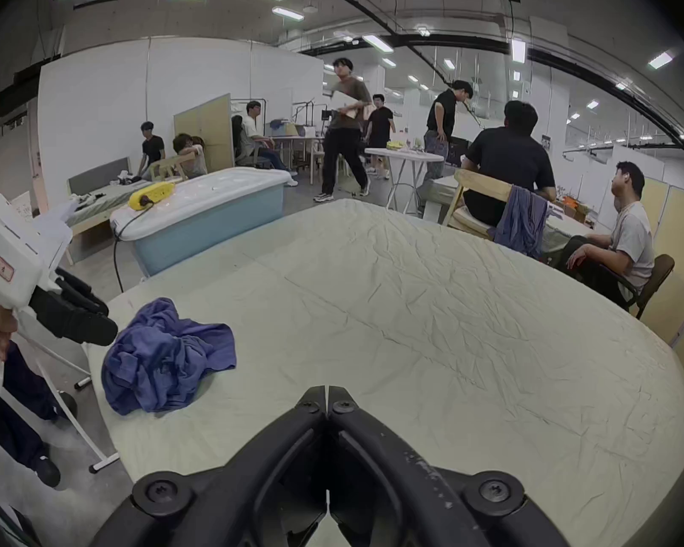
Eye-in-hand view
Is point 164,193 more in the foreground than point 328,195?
yep
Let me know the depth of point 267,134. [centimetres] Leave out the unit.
390
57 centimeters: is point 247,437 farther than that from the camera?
nope
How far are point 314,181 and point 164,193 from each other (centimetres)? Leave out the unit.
344
